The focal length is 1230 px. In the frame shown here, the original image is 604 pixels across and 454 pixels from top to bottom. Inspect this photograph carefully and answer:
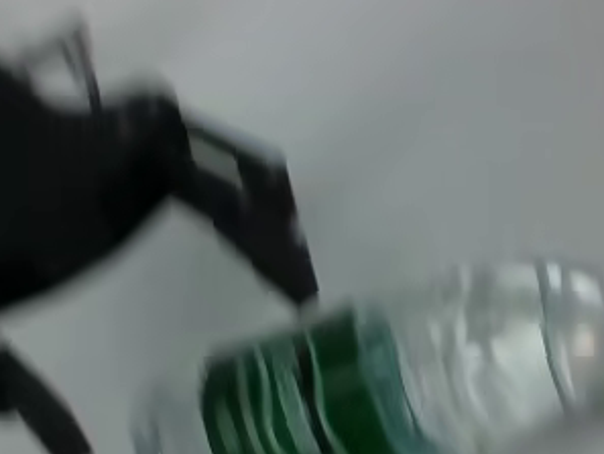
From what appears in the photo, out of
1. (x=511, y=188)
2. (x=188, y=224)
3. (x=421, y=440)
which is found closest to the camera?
(x=421, y=440)

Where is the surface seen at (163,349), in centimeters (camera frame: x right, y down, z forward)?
(-5.6, 4.9, 49.7)

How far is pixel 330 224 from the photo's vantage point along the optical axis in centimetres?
49.9

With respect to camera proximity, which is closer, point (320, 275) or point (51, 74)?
point (320, 275)

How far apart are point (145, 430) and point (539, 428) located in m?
0.122

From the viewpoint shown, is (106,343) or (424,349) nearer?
(424,349)

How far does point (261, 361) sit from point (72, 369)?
166mm

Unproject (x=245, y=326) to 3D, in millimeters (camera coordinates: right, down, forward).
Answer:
(-22, 39, 483)

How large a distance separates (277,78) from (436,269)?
0.560 ft

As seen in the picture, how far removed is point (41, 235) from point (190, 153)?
0.052 m

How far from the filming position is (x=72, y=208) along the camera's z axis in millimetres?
344

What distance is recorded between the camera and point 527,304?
35.5 centimetres

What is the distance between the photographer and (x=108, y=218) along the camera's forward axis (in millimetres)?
351

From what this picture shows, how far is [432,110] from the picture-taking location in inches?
20.33

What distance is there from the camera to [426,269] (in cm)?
45.5

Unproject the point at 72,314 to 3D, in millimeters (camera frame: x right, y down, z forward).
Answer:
(-101, 39, 543)

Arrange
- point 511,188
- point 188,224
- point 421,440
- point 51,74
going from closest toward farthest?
point 421,440 < point 511,188 < point 188,224 < point 51,74

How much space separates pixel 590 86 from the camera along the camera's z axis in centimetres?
47.9

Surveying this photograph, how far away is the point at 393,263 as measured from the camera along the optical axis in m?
0.466

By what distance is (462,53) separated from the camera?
532mm

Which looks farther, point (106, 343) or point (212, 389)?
point (106, 343)

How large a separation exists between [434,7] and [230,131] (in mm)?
108

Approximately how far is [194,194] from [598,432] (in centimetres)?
14.3
